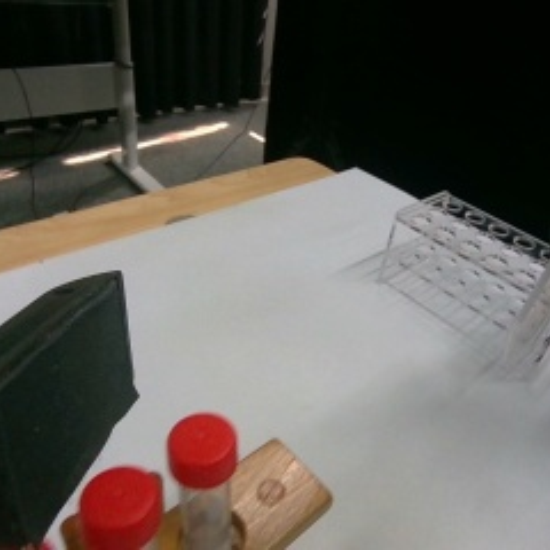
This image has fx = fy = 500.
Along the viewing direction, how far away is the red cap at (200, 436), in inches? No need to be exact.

I'd estimate 6in.

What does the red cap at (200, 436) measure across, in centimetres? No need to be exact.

About 2cm across.

